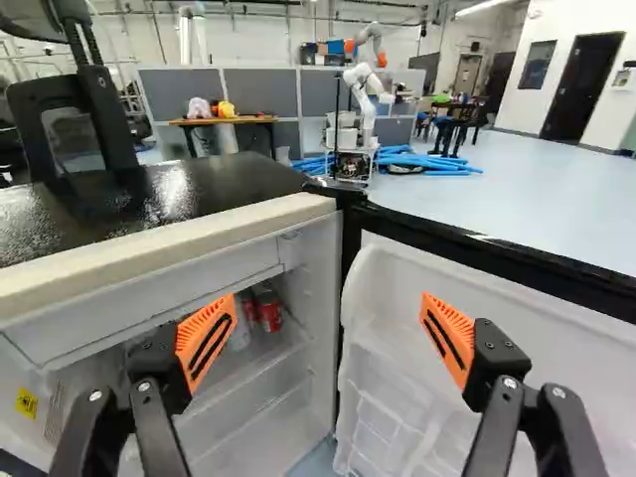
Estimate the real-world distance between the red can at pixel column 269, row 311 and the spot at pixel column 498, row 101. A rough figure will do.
29 ft

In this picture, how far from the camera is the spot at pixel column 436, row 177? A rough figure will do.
10 ft

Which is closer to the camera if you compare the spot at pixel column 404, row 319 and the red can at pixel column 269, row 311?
The spot at pixel column 404, row 319

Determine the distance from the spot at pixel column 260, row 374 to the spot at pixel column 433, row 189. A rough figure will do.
9 ft

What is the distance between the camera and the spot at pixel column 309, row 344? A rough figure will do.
2 ft

